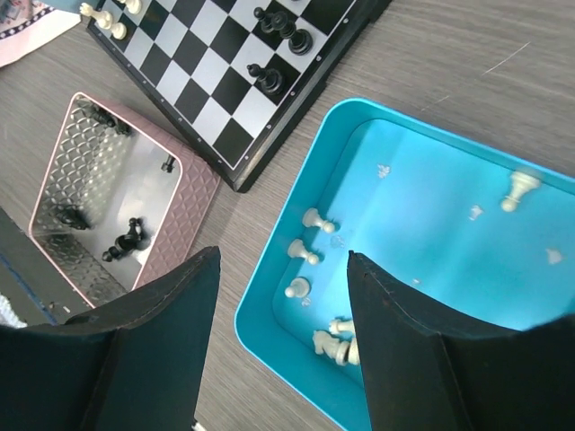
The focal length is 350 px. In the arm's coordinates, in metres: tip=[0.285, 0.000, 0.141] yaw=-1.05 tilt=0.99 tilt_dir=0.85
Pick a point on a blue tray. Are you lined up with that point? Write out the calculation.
Blue tray: pixel (398, 181)
Spot straight below the gripper: (359, 245)
Gap right in the picture ≈ 0.029 m
Gap up in the picture ≈ 0.046 m
Picture right, in the arm's axes = (cos(yaw), sin(yaw)) = (cos(-1.05), sin(-1.05)) = (0.498, -0.867)
Picture up, in the arm's axes = (-sin(yaw), cos(yaw)) = (0.867, 0.498)
Move = gap right · picture right + gap up · picture up = 0.029 · (0.498, -0.867) + 0.046 · (0.867, 0.498) = (0.054, -0.002) m
New position = tip + move = (0.285, 0.000) + (0.054, -0.002) = (0.339, -0.002) m
Length of the move = √(0.054² + (-0.002)²) = 0.054 m
Lined up (within 0.02 m)? 0.054 ≥ 0.02, so no
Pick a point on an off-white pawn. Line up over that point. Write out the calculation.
Off-white pawn: pixel (312, 219)
Spot straight below the gripper: (359, 245)
Gap right in the picture ≈ -0.033 m
Gap up in the picture ≈ 0.019 m
Picture right, in the arm's axes = (cos(yaw), sin(yaw)) = (cos(-1.05), sin(-1.05)) = (0.498, -0.867)
Picture up, in the arm's axes = (-sin(yaw), cos(yaw)) = (0.867, 0.498)
Move = gap right · picture right + gap up · picture up = -0.033 · (0.498, -0.867) + 0.019 · (0.867, 0.498) = (0.000, 0.038) m
New position = tip + move = (0.285, 0.000) + (0.000, 0.038) = (0.285, 0.038) m
Length of the move = √(0.000² + 0.038²) = 0.038 m
Lined up before moving (within 0.02 m)? 0.038 ≥ 0.02, so no
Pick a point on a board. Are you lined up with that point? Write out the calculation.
Board: pixel (186, 49)
Spot straight below the gripper: (359, 245)
Gap right in the picture ≈ -0.158 m
Gap up in the picture ≈ 0.176 m
Picture right, in the arm's axes = (cos(yaw), sin(yaw)) = (cos(-1.05), sin(-1.05)) = (0.498, -0.867)
Picture up, in the arm's axes = (-sin(yaw), cos(yaw)) = (0.867, 0.498)
Move = gap right · picture right + gap up · picture up = -0.158 · (0.498, -0.867) + 0.176 · (0.867, 0.498) = (0.074, 0.225) m
New position = tip + move = (0.285, 0.000) + (0.074, 0.225) = (0.359, 0.225) m
Length of the move = √(0.074² + 0.225²) = 0.237 m
Lined up (within 0.02 m)? 0.237 ≥ 0.02, so no
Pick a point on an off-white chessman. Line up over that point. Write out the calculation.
Off-white chessman: pixel (104, 20)
Spot straight below the gripper: (359, 245)
Gap right in the picture ≈ -0.248 m
Gap up in the picture ≈ 0.217 m
Picture right, in the arm's axes = (cos(yaw), sin(yaw)) = (cos(-1.05), sin(-1.05)) = (0.498, -0.867)
Picture up, in the arm's axes = (-sin(yaw), cos(yaw)) = (0.867, 0.498)
Move = gap right · picture right + gap up · picture up = -0.248 · (0.498, -0.867) + 0.217 · (0.867, 0.498) = (0.065, 0.323) m
New position = tip + move = (0.285, 0.000) + (0.065, 0.323) = (0.350, 0.323) m
Length of the move = √(0.065² + 0.323²) = 0.329 m
Lined up before moving (within 0.02 m)? 0.329 ≥ 0.02, so no
